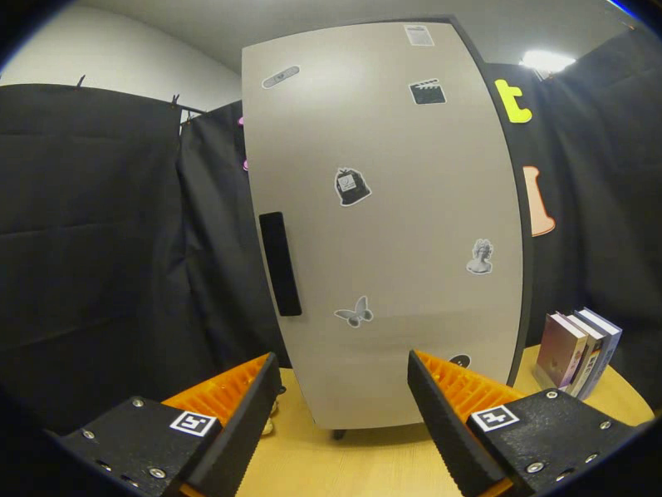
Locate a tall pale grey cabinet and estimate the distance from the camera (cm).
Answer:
(389,223), 29.9 cm

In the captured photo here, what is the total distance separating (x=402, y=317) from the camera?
31.5 centimetres

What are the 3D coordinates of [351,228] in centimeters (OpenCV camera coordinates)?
(2.3, -2.6, 30.5)

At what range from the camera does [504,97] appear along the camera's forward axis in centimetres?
79.7

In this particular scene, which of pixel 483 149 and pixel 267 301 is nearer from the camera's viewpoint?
pixel 483 149

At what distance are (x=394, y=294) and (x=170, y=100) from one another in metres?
1.570

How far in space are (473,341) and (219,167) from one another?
112.5 cm

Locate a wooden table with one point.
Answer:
(348,473)

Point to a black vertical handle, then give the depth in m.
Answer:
(280, 263), 0.320 m

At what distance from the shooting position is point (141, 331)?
0.743m

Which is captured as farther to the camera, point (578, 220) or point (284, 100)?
point (578, 220)

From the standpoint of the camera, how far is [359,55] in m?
0.267

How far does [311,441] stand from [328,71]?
2.588 ft

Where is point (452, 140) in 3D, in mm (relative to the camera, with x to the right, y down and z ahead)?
(141, -145, 273)

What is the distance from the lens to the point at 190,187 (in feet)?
3.350

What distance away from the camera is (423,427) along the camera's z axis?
18.20 inches

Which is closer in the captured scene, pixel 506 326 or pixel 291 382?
pixel 506 326

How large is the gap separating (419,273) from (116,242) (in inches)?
37.80

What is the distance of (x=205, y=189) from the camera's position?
1.027 m

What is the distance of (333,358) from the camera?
0.336 metres
